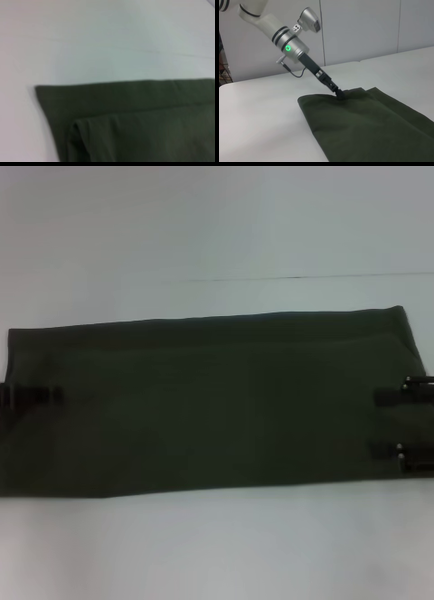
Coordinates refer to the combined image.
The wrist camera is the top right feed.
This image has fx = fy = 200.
### From the camera's point of view, which is nearer: the spot at (x=275, y=31) or the pale wall at pixel (x=360, y=30)? Use a full sentence.
Between the spot at (x=275, y=31) and the pale wall at pixel (x=360, y=30), the one that comes first in depth is the spot at (x=275, y=31).

### What is the depth value of the spot at (x=427, y=14) (inches)? Use a full sentence.
In this image, the depth of the spot at (x=427, y=14) is roughly 39.2in.

### Estimate depth: the spot at (x=318, y=148). I need it in inches. Use a full sentence.
The distance between the lens and the spot at (x=318, y=148) is 16.2in.

### Need to know if the spot at (x=367, y=82) is further from the camera than the spot at (x=351, y=104). Return a boolean.
true

### depth check: the spot at (x=319, y=110) vs the spot at (x=323, y=15), which is farther
Use a full sentence.
Of the spot at (x=319, y=110) and the spot at (x=323, y=15), the one with the larger depth is the spot at (x=323, y=15).

### I'm wondering how far the pale wall at pixel (x=360, y=30) is from the spot at (x=351, y=104). I need it in inches. Use a full sentence.
distance from the spot at (x=351, y=104) to the pale wall at pixel (x=360, y=30) is roughly 18.8in

